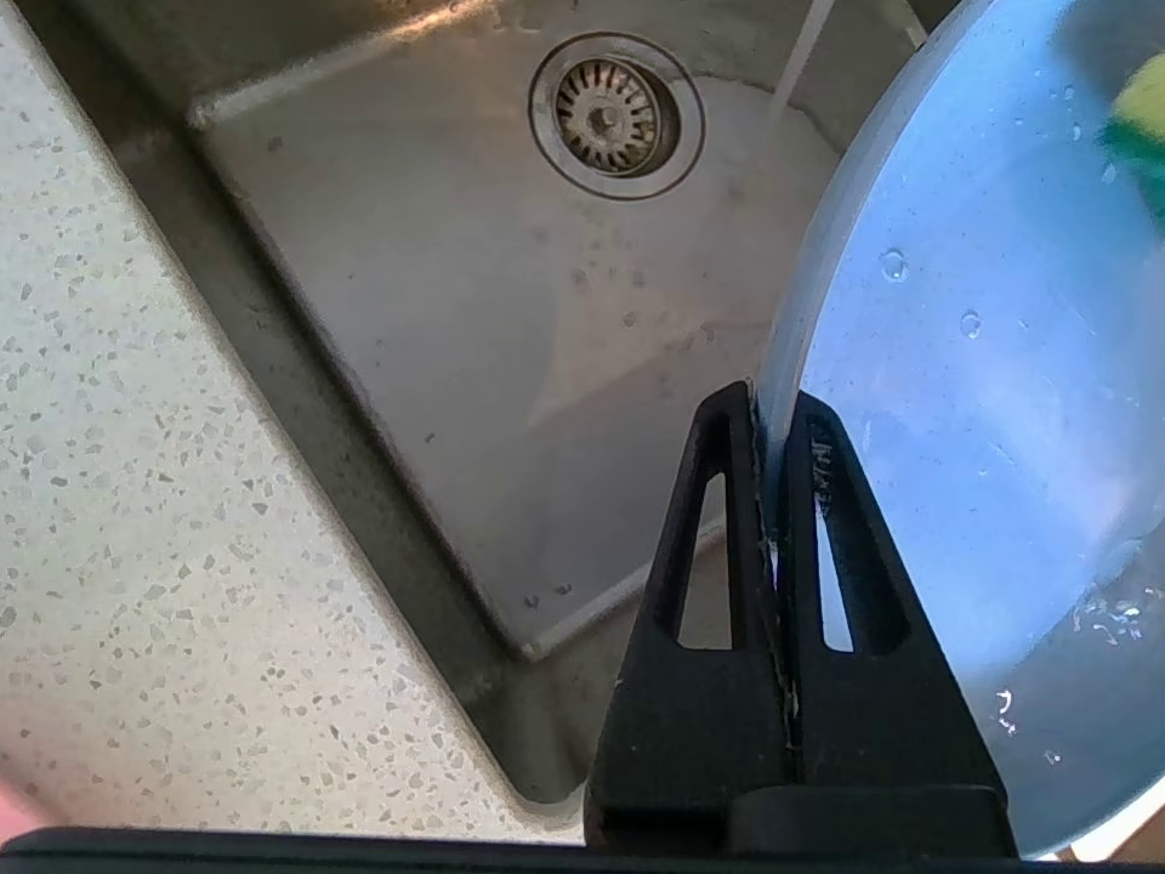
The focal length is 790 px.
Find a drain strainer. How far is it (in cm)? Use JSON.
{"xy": [614, 98], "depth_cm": 52.5}
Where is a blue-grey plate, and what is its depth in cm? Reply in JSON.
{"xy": [1106, 398], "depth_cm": 19.5}
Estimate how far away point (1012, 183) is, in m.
0.16
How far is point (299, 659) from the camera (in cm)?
23.7
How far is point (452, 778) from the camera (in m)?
0.24
